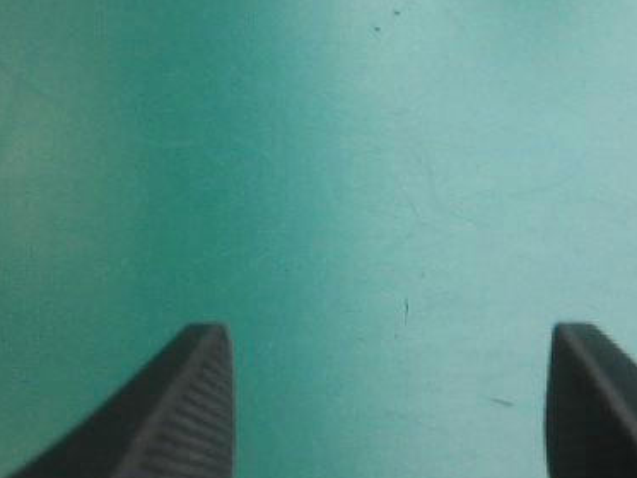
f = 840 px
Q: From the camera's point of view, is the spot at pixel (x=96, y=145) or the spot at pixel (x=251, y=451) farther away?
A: the spot at pixel (x=96, y=145)
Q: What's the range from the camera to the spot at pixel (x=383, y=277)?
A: 33.5 cm
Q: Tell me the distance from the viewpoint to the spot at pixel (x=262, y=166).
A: 35.8 cm
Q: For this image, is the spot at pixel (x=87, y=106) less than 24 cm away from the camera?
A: no
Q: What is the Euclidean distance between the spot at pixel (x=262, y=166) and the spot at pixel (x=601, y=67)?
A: 15.5 cm
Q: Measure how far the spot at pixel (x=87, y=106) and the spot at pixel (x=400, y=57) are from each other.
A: 13.9 cm
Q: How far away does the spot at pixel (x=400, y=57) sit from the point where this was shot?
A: 37.0 cm
